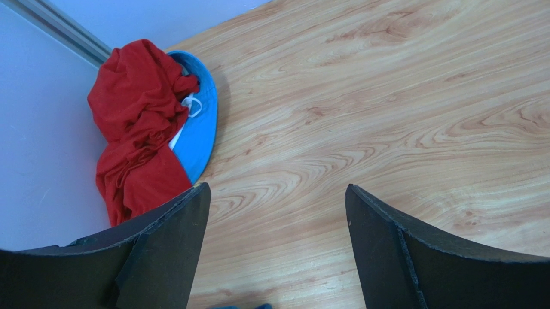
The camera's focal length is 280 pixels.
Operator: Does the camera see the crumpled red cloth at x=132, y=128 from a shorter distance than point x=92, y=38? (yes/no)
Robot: Yes
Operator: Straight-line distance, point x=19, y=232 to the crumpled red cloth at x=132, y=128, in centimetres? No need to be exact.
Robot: Approximately 17 centimetres
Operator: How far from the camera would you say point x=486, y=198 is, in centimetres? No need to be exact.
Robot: Approximately 30 centimetres
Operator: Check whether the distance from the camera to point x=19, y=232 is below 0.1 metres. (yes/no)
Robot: No
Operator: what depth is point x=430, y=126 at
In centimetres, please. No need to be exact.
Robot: Approximately 34 centimetres
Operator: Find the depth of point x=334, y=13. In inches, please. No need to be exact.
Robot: Approximately 17 inches
